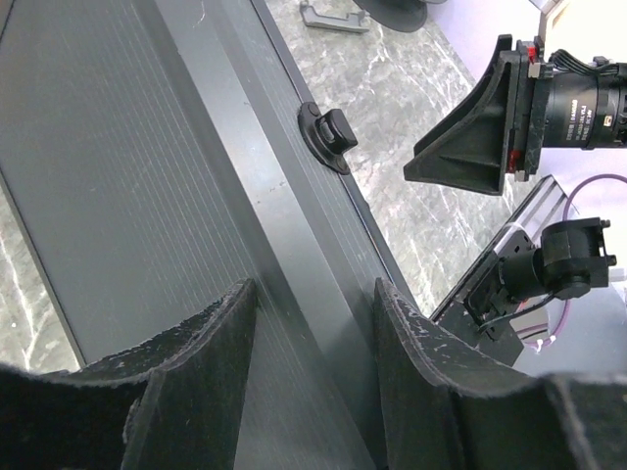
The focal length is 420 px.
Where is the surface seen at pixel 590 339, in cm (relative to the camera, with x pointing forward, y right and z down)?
(65.9, 44.9, 16.9)

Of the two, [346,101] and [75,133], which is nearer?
[75,133]

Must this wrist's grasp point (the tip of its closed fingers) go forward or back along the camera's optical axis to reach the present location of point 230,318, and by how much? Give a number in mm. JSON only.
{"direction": "back", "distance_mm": 40}

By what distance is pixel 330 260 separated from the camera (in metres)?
0.136

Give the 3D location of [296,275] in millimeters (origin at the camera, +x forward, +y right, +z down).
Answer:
(131, -5, 13)

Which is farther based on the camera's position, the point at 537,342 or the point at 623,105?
the point at 537,342

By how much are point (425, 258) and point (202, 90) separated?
1.474 feet

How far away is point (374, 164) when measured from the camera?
55.0cm

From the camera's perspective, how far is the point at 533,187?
0.733 m

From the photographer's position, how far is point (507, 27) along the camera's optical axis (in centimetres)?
68.6

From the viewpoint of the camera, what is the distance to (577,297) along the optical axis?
496mm

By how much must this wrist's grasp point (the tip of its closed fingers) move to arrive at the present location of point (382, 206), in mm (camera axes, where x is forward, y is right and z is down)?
(383, 87, -55)

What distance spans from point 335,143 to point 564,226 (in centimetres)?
44.7

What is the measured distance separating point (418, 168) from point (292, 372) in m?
0.245

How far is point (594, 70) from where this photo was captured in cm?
27.9

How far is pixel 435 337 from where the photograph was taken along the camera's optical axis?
0.296 feet

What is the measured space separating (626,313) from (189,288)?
2.798ft

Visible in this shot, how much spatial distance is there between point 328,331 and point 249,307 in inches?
1.00

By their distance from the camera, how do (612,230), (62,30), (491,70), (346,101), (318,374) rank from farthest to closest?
(346,101), (612,230), (491,70), (62,30), (318,374)

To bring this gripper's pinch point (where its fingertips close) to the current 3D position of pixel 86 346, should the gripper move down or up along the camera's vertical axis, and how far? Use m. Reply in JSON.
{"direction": "down", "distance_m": 0.058}

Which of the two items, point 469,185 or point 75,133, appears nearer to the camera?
point 75,133

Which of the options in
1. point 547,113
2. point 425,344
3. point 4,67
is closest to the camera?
point 425,344

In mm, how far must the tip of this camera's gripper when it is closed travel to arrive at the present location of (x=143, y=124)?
93

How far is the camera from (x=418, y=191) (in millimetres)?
575

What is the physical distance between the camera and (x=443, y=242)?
565mm

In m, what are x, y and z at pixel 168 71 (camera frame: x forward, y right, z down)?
(0.146, -0.049, -0.056)

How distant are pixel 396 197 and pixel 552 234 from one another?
0.196 meters
